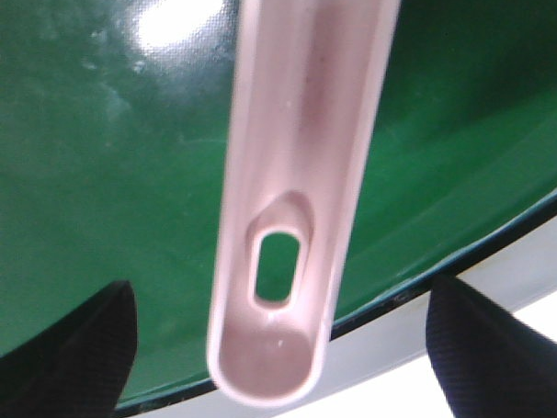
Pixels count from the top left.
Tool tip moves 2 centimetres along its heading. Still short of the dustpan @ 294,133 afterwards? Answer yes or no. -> Yes.
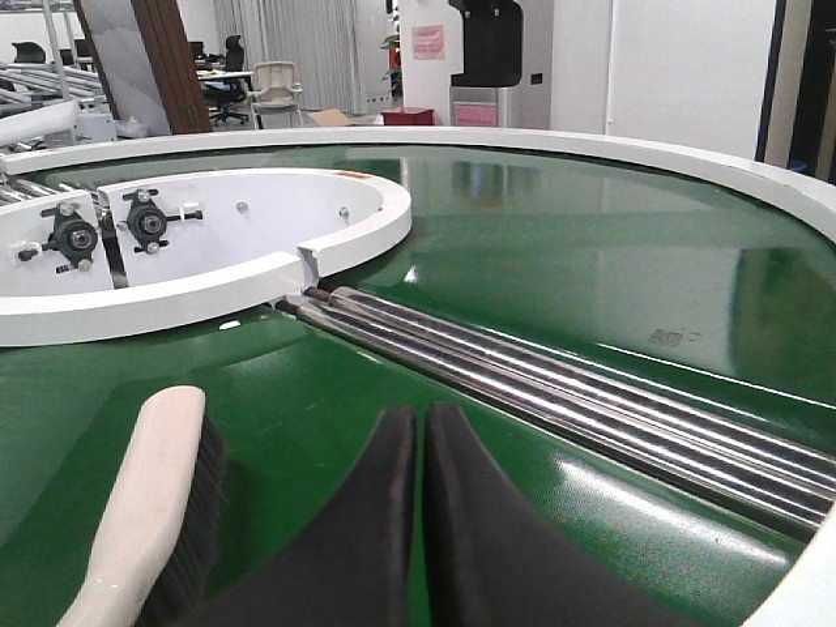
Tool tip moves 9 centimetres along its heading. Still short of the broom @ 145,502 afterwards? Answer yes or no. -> Yes.
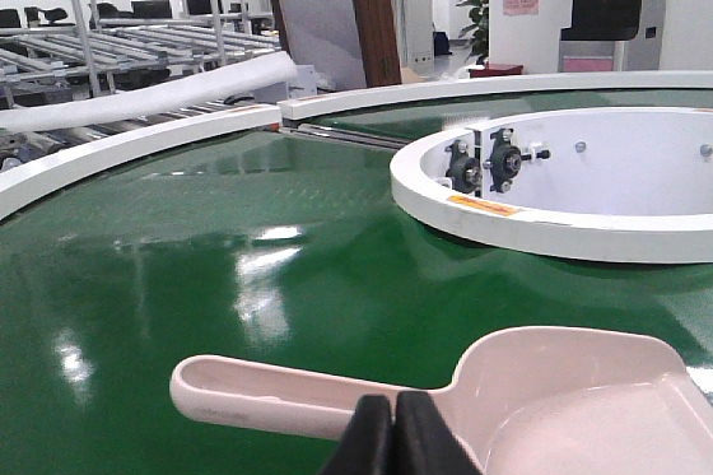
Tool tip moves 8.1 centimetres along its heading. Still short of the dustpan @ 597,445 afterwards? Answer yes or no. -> Yes.
